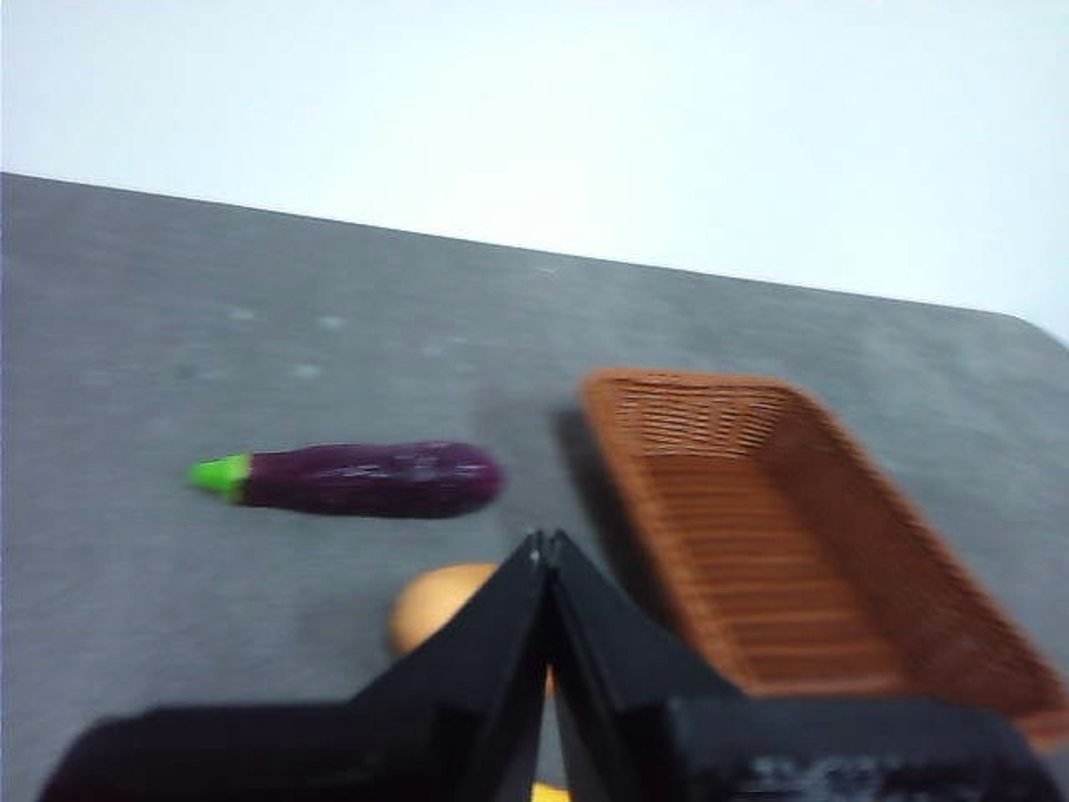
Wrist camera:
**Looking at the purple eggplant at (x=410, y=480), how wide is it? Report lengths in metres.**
The purple eggplant at (x=410, y=480) is approximately 0.039 m in width.

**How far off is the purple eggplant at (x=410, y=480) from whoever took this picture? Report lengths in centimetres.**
From where the picture was taken, the purple eggplant at (x=410, y=480) is about 42.7 cm away.

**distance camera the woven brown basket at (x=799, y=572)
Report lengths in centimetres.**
The range from the camera to the woven brown basket at (x=799, y=572) is 49.1 cm.

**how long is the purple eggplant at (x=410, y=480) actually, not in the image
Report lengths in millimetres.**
At its longest, the purple eggplant at (x=410, y=480) measures roughly 174 mm.

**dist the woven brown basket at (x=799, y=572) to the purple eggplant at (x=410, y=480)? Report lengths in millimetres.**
Measured in 3D, the distance from the woven brown basket at (x=799, y=572) to the purple eggplant at (x=410, y=480) is 257 mm.

